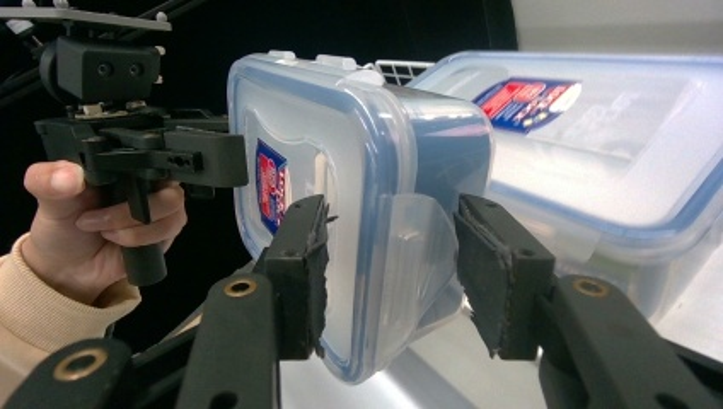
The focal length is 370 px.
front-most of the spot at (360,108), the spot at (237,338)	The spot at (237,338).
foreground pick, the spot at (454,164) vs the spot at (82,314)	The spot at (454,164).
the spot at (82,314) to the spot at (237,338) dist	30.8 cm.
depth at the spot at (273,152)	16.2 cm.
